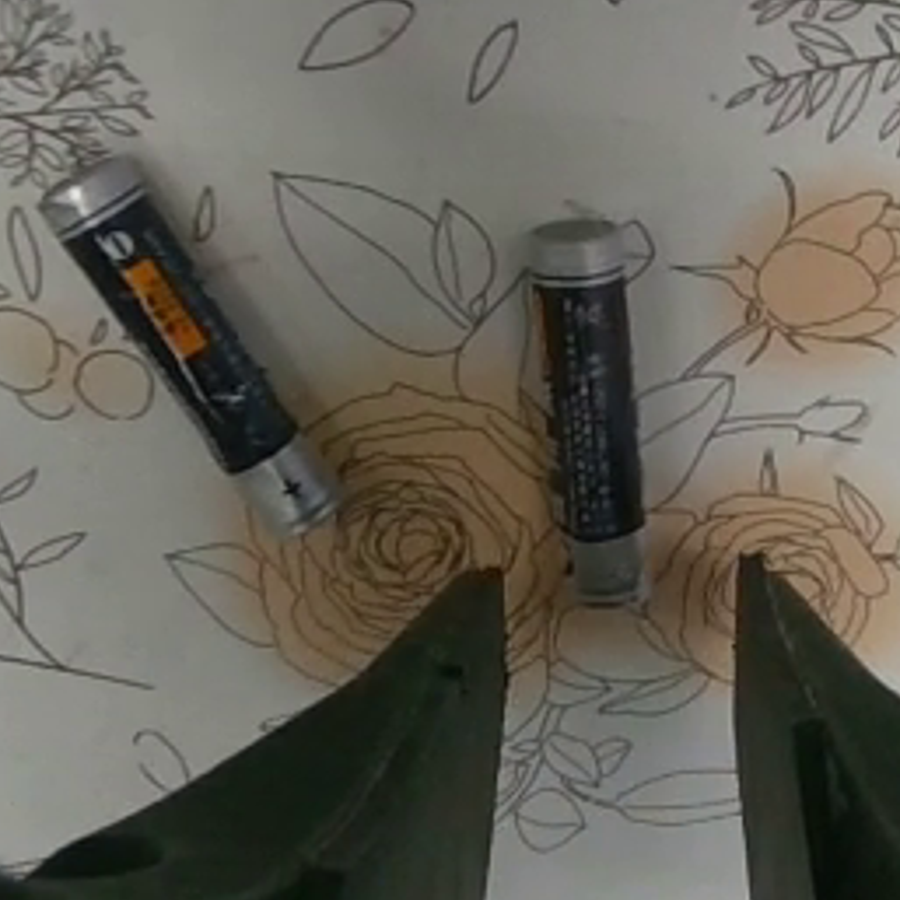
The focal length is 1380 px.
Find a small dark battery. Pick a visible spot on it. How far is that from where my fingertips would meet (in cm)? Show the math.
Where the fingertips would meet: at (618, 602), depth: about 14.9 cm
Small dark battery: at (106, 215), depth: about 13.1 cm
Forward = object depth - fingertip depth = 13.1 - 14.9 = -1.8 cm
Right of the fingertips: about -4.9 cm
Down from the fingertips: about -3.9 cm
Straight-line distance = sqrt(forward^2 + right^2 + down^2) = sqrt((-1.8)^2 + (-4.9)^2 + (-3.9)^2) = 6.5 cm
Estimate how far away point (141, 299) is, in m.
0.134
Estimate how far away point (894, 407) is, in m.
0.155
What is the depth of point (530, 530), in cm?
15.8
